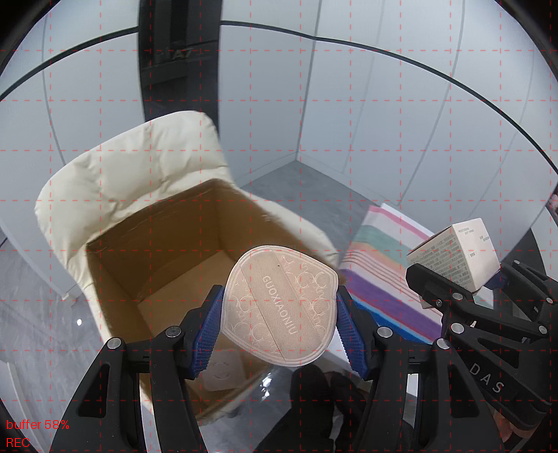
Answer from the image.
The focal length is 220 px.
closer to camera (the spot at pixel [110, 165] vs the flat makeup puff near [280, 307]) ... flat makeup puff near [280, 307]
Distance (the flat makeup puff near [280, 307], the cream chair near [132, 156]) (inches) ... 19.8
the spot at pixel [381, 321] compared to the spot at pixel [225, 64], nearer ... spot at pixel [381, 321]
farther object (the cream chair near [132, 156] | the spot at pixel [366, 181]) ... spot at pixel [366, 181]
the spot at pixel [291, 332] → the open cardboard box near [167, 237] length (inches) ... 14.5
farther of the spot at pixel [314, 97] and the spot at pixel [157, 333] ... spot at pixel [314, 97]
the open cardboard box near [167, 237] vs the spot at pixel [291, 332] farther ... open cardboard box near [167, 237]
